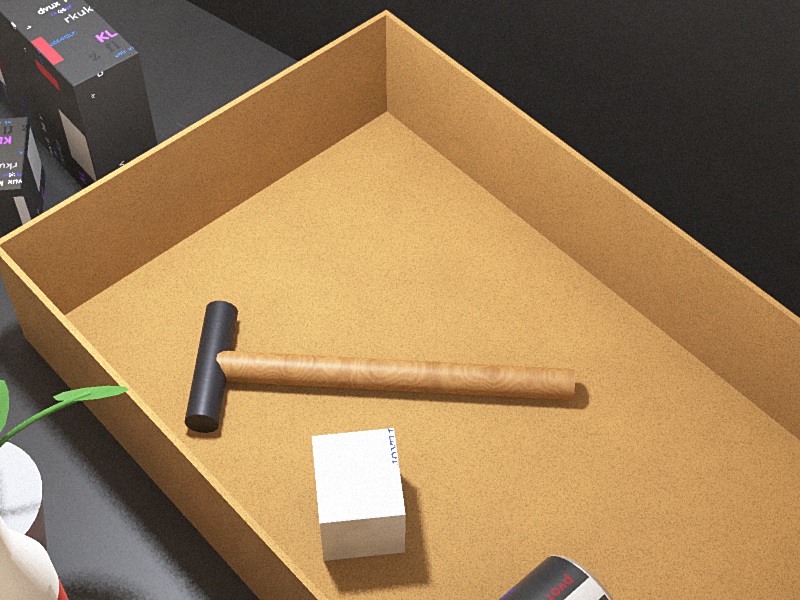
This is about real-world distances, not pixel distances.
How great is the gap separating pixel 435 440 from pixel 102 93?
39.0 cm

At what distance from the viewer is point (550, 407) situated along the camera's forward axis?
1067 millimetres

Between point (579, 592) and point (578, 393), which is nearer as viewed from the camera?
point (579, 592)

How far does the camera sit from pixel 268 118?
114.9cm

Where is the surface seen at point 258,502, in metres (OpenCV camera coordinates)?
(-0.107, 0.153, 1.015)

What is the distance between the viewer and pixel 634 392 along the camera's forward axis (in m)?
1.07

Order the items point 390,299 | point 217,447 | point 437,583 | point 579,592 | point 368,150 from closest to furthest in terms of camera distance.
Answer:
point 579,592
point 437,583
point 217,447
point 390,299
point 368,150

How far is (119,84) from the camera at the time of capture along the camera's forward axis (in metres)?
1.10

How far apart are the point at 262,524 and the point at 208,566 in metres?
0.05

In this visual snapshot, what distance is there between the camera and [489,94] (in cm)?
111.7

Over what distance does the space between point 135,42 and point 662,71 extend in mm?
513

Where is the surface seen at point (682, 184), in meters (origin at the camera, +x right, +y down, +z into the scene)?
(0.274, -0.112, 1.306)

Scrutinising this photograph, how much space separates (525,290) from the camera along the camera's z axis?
1.14m

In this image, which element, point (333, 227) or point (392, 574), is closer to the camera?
point (392, 574)

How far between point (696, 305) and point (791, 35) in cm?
24.5

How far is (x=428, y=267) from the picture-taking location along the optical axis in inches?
45.39

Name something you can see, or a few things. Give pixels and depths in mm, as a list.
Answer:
- box (359,494): 952 mm

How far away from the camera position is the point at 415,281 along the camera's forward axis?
114.4cm
